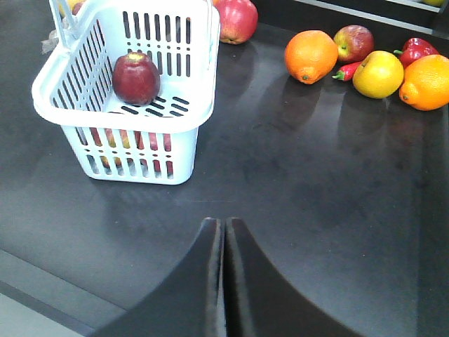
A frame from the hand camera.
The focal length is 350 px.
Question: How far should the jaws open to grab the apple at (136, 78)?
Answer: 7.2 centimetres.

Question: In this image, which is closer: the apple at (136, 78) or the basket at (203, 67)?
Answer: The basket.

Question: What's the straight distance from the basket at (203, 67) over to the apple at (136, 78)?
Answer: 14.1 centimetres.

